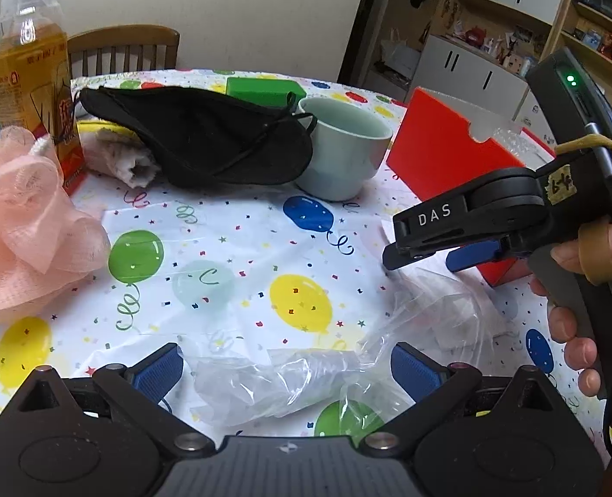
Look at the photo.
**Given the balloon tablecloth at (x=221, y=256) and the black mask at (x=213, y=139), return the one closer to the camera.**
the balloon tablecloth

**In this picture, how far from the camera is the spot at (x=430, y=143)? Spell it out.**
thirty-one centimetres

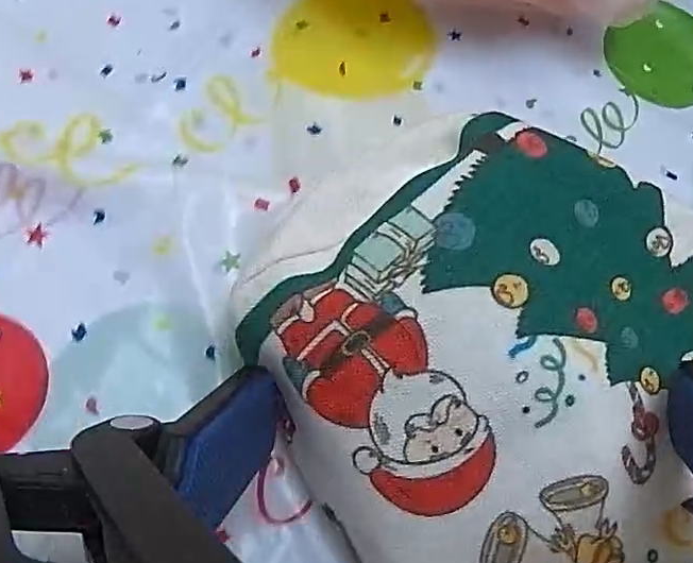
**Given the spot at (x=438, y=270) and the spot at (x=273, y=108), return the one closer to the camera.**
the spot at (x=438, y=270)

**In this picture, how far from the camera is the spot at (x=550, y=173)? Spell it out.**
fifteen centimetres

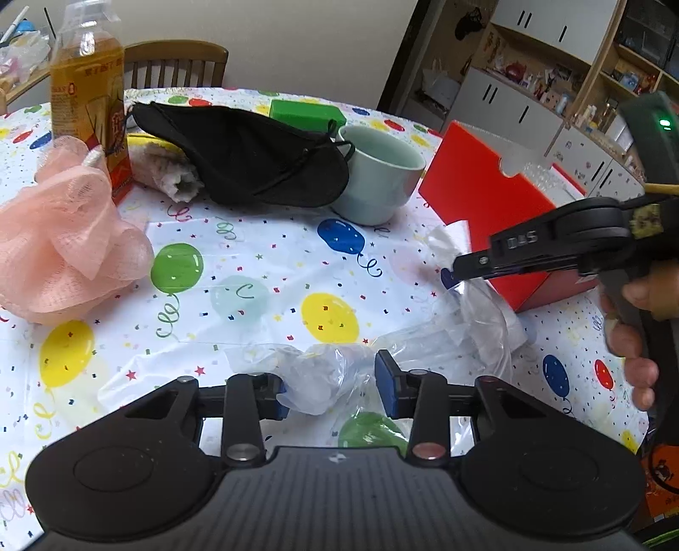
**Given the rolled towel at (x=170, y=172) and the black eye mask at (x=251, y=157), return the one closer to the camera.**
the rolled towel

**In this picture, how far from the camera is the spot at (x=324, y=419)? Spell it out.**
fifteen centimetres

